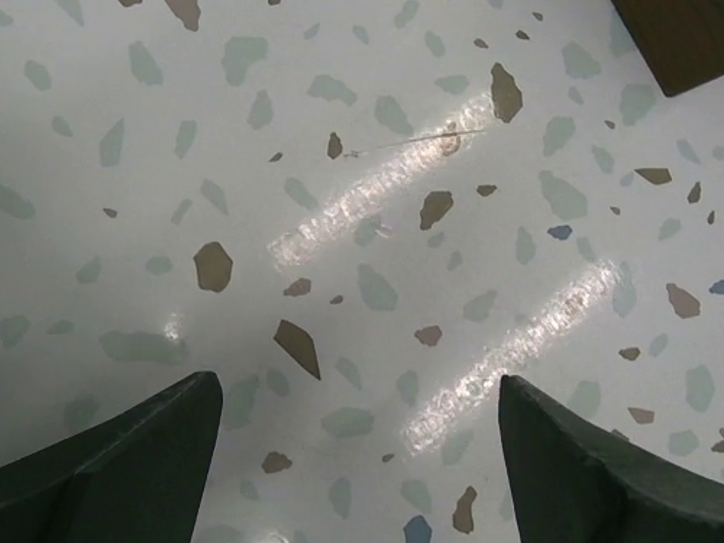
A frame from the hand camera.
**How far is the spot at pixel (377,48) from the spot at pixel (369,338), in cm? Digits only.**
11.8

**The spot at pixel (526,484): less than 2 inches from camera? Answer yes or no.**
No

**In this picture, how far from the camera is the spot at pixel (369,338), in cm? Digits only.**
22.6

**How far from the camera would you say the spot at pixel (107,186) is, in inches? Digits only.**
8.4

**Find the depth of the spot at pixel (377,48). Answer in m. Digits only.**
0.233

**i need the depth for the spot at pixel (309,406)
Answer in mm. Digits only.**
221

